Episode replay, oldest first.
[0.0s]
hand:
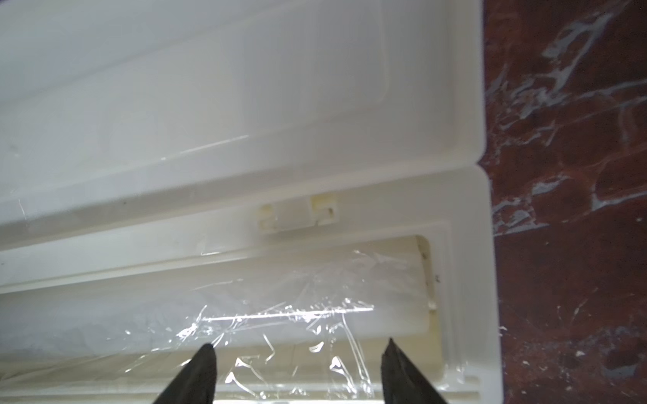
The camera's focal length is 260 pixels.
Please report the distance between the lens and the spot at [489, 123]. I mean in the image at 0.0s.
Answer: 15.4 cm.
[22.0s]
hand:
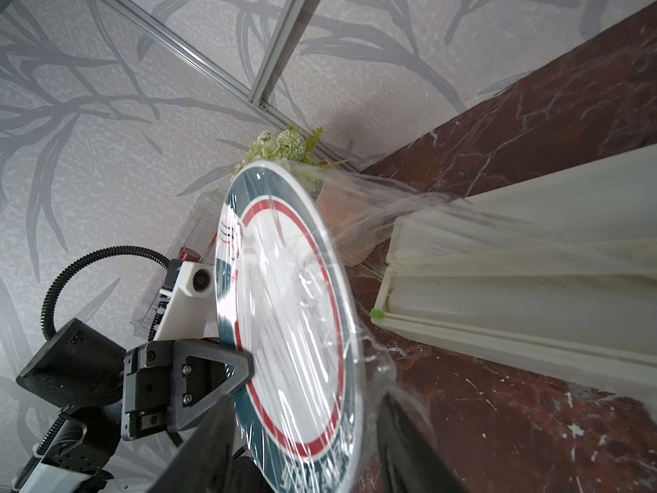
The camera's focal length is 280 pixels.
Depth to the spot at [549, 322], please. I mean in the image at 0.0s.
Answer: 17.6 cm.
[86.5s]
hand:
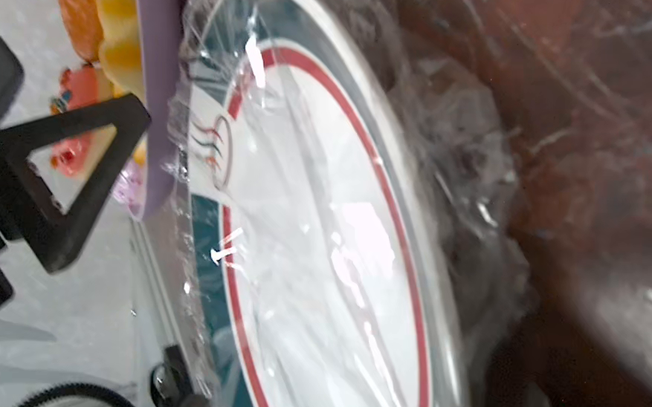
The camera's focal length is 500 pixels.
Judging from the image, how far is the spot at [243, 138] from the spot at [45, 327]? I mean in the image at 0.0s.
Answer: 14.7 cm.
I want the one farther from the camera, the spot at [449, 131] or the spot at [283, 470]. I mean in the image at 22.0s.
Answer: The spot at [449, 131].
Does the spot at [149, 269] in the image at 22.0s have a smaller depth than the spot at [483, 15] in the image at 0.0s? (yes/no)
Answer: No.
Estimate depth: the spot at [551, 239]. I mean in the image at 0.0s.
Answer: 16.5 cm.
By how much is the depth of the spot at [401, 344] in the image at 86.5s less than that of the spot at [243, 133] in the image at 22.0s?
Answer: 68.3 cm.
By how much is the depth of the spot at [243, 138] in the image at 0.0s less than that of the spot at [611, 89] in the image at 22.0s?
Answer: 28.8 cm.
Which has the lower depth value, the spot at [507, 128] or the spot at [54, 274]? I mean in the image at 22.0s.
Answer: The spot at [507, 128].
